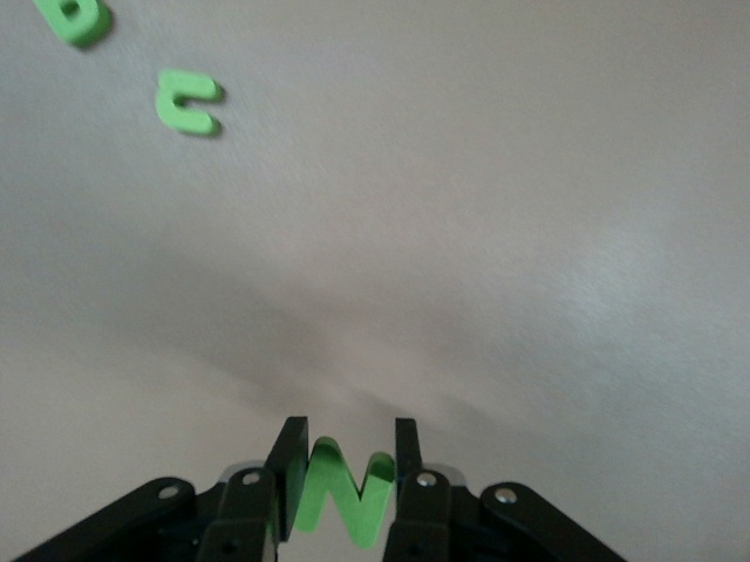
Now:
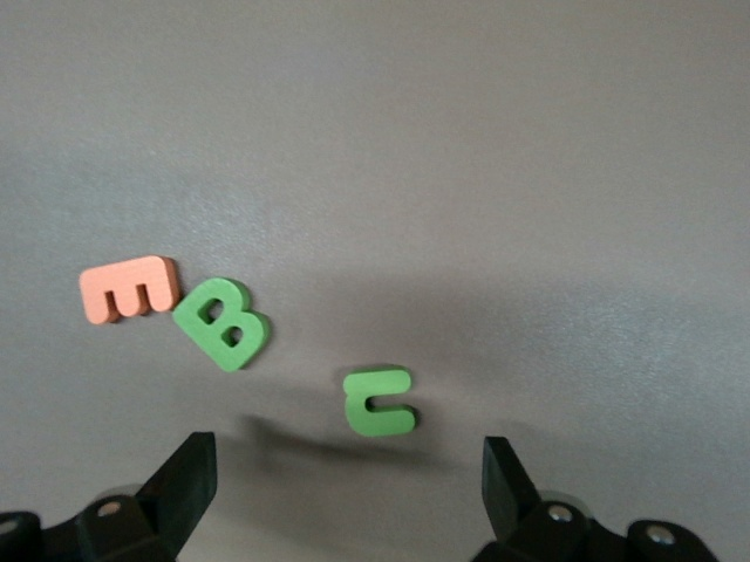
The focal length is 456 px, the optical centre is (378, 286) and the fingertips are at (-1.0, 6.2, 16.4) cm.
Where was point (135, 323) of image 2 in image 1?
out of view
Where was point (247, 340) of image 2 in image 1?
[82, 17]
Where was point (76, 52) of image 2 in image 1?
out of view
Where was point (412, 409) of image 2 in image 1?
[215, 120]
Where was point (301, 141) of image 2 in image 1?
out of view
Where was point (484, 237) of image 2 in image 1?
out of view
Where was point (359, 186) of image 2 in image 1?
out of view
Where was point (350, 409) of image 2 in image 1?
[159, 98]
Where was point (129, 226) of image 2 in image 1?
out of view
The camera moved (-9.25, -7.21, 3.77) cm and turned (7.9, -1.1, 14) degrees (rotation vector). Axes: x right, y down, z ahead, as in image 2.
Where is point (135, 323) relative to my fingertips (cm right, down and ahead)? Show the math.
Match in image 1: out of view, so can't triangulate
Depth ≈ 16.9 cm
Right of the camera = (x − centre x) × depth ÷ focal length = (135 − 378) × 16.9 ÷ 456 = -9.0 cm
Down from the camera = (y − centre y) × depth ÷ focal length = (323 − 286) × 16.9 ÷ 456 = 1.4 cm
From the fingertips = (right, down, depth) − fingertips = (-9.0, 1.4, 16.9) − (-1.0, 6.2, 16.4) = (-8.0, -4.8, 0.5) cm
Between the fingers? no
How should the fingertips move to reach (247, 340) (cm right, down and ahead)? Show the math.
Match in image 1: (82, 17)
Lens distortion: small
With the camera's turn undone = (82, 17) rotated by (-7.9, 1.1, -14) degrees = (66, 169)
Shift in x = 66 − 247 = -181 px
Pixels from centre = 66 − 378 = -312 px
Depth = (focal length × move right − pixels from centre × move ahead) ÷ shift = (456 × (-9.25) − (-312) × 3.77) ÷ (-181) = (-4218 − (-1176.24)) ÷ (-181) = -3041.76 ÷ (-181) = 16.8 cm
Right of the camera = (x − centre x) × depth ÷ focal length = (247 − 378) × 16.8 ÷ 456 = -4.8 cm
Down from the camera = (y − centre y) × depth ÷ focal length = (340 − 286) × 16.8 ÷ 456 = 2.0 cm
From the fingertips = (right, down, depth) − fingertips = (-4.8, 2.0, 16.8) − (-1.0, 6.2, 16.4) = (-3.8, -4.2, 0.4) cm
Between the fingers? no
